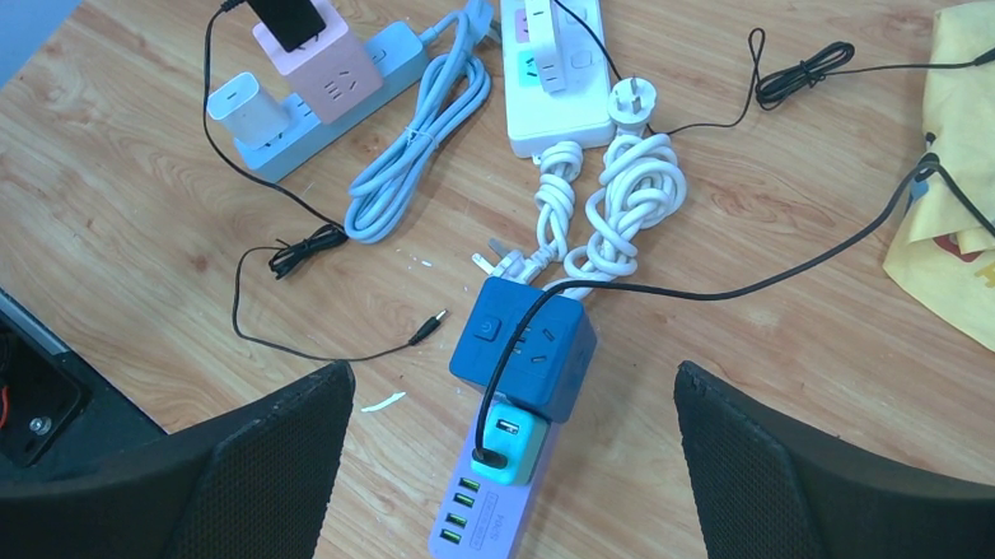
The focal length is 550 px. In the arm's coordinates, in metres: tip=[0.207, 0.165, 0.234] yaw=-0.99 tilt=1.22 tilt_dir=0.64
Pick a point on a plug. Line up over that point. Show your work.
Plug: pixel (631, 102)
Where the gripper would land: (580, 448)
Error right in the image ≈ 0.045 m
Error up in the image ≈ 0.227 m
Image right, in the arm's axes = (cos(yaw), sin(yaw)) = (cos(-0.99), sin(-0.99)) = (0.549, -0.836)
Image up, in the arm's axes = (-sin(yaw), cos(yaw)) = (0.836, 0.549)
Move = error right × image right + error up × image up = 0.045 × (0.549, -0.836) + 0.227 × (0.836, 0.549) = (0.214, 0.087) m
Target = tip + move = (0.207, 0.165) + (0.214, 0.087) = (0.421, 0.252) m
Distance to move = √(0.214² + 0.087²) = 0.231 m
Lined up to begin with (within 0.02 m)? 0.231 ≥ 0.02, so no
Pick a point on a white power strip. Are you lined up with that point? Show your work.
White power strip: pixel (564, 115)
Where the gripper would land: (580, 448)
Error right in the image ≈ -0.004 m
Error up in the image ≈ 0.231 m
Image right, in the arm's axes = (cos(yaw), sin(yaw)) = (cos(-0.99), sin(-0.99)) = (0.549, -0.836)
Image up, in the arm's axes = (-sin(yaw), cos(yaw)) = (0.836, 0.549)
Move = error right × image right + error up × image up = -0.004 × (0.549, -0.836) + 0.231 × (0.836, 0.549) = (0.191, 0.130) m
Target = tip + move = (0.207, 0.165) + (0.191, 0.130) = (0.398, 0.295) m
Distance to move = √(0.191² + 0.130²) = 0.231 m
Lined up (within 0.02 m)? 0.231 ≥ 0.02, so no
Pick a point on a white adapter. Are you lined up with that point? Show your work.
White adapter: pixel (241, 105)
Where the gripper would land: (580, 448)
Error right in the image ≈ -0.240 m
Error up in the image ≈ 0.241 m
Image right, in the arm's axes = (cos(yaw), sin(yaw)) = (cos(-0.99), sin(-0.99)) = (0.549, -0.836)
Image up, in the arm's axes = (-sin(yaw), cos(yaw)) = (0.836, 0.549)
Move = error right × image right + error up × image up = -0.240 × (0.549, -0.836) + 0.241 × (0.836, 0.549) = (0.070, 0.333) m
Target = tip + move = (0.207, 0.165) + (0.070, 0.333) = (0.277, 0.498) m
Distance to move = √(0.070² + 0.333²) = 0.340 m
Lined up (within 0.02 m)? 0.340 ≥ 0.02, so no
